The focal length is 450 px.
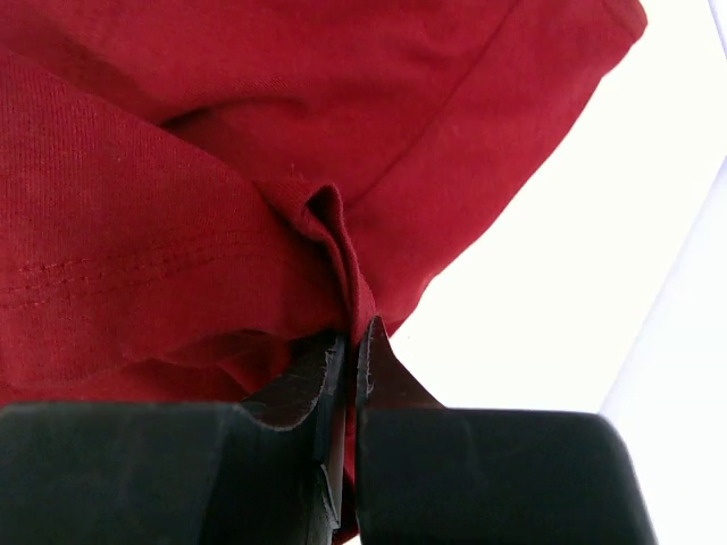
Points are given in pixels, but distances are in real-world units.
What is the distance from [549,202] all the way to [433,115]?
0.122m

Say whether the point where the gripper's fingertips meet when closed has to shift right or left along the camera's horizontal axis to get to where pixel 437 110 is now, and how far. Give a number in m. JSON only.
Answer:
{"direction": "right", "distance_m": 0.034}

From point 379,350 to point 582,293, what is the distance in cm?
28.1

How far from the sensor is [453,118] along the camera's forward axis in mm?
198

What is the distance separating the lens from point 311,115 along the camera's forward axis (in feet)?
0.530

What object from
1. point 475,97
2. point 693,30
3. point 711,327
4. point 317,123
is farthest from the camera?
point 711,327

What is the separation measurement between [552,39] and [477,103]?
0.057m

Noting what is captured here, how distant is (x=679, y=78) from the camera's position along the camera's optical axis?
0.326 m

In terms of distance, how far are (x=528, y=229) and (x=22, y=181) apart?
247 millimetres

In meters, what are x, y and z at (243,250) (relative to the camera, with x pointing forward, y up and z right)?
(0.138, 0.006, -0.040)

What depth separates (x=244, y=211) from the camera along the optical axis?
13.8cm

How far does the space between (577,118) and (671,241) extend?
0.806ft

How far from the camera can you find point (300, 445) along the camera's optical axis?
0.147 feet

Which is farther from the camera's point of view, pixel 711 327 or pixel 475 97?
pixel 711 327

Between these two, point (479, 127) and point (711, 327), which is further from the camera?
point (711, 327)

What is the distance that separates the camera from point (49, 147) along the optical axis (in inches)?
4.45

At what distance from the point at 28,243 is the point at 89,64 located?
52 mm

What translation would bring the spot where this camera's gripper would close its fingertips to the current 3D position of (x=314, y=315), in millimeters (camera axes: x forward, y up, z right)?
(-4, 4, -14)

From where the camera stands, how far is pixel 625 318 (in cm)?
40.6

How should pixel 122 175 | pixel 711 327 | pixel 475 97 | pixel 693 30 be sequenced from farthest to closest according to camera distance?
pixel 711 327, pixel 693 30, pixel 475 97, pixel 122 175

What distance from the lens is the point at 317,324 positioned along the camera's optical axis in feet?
0.474

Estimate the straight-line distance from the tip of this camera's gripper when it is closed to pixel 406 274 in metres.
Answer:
0.052

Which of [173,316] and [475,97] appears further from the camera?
[475,97]

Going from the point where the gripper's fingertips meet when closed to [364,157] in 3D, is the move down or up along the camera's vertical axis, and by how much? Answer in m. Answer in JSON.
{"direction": "up", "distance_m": 0.063}

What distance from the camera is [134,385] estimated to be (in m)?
0.149

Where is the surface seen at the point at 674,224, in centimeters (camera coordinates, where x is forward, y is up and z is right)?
(40.5, 4.2, 27.6)

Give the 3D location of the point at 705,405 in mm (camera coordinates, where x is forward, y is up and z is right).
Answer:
(409, -126, 309)
